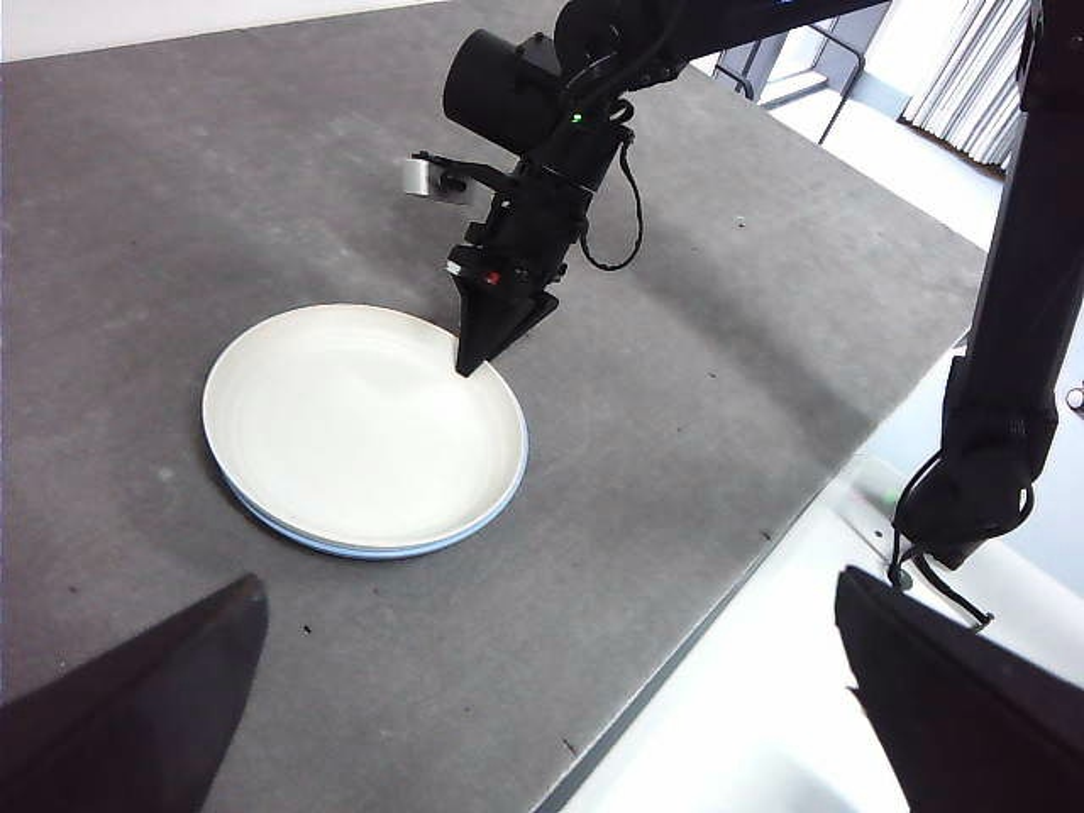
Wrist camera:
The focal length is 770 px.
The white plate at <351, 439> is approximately eight inches in width.
